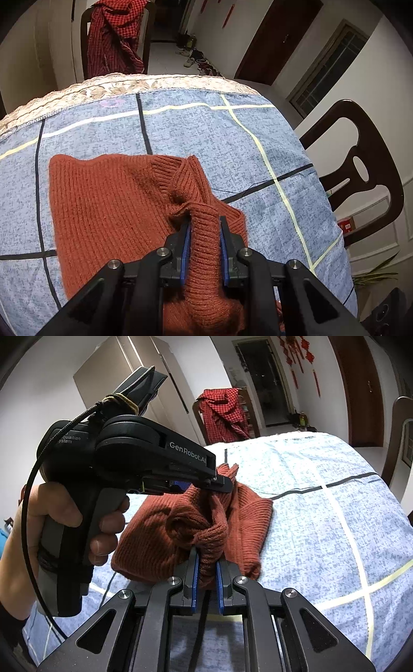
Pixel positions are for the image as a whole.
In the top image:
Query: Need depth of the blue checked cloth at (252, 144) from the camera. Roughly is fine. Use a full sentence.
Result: The range from the camera to the blue checked cloth at (252, 144) is 25 cm.
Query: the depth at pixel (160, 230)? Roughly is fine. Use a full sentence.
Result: The distance from the camera to pixel (160, 230) comes out to 12 cm.
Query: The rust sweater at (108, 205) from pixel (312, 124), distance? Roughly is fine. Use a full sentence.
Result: The estimated distance from pixel (312, 124) to the rust sweater at (108, 205) is 149 cm.
